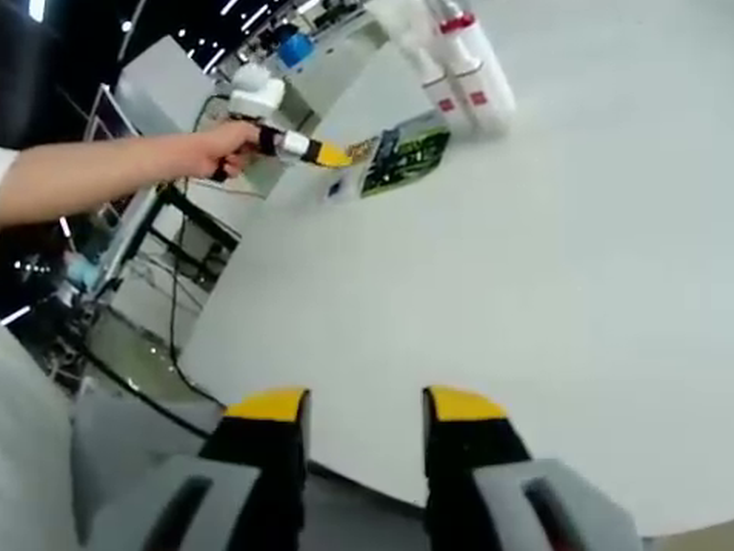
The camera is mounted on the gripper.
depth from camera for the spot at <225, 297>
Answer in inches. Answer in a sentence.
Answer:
Seen from the camera, the spot at <225, 297> lies at a depth of 18.2 inches.
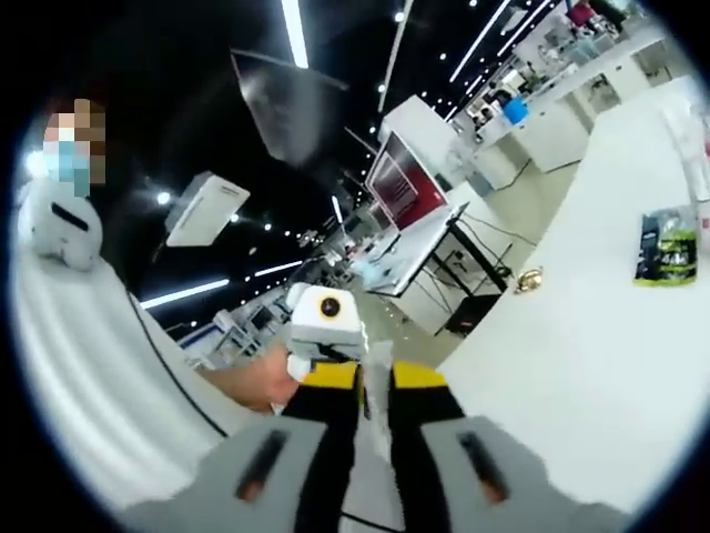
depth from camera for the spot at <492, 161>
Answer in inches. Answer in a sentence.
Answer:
Seen from the camera, the spot at <492, 161> lies at a depth of 121.6 inches.
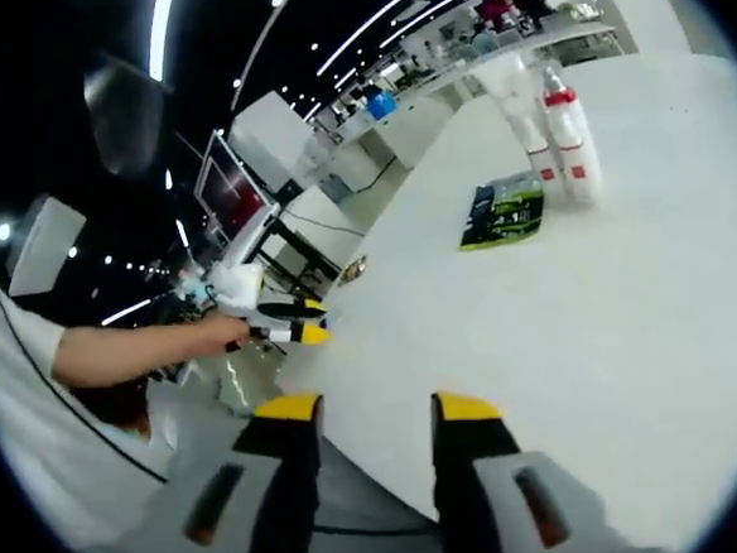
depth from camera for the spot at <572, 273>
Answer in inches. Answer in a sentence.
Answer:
Seen from the camera, the spot at <572, 273> lies at a depth of 7.6 inches.
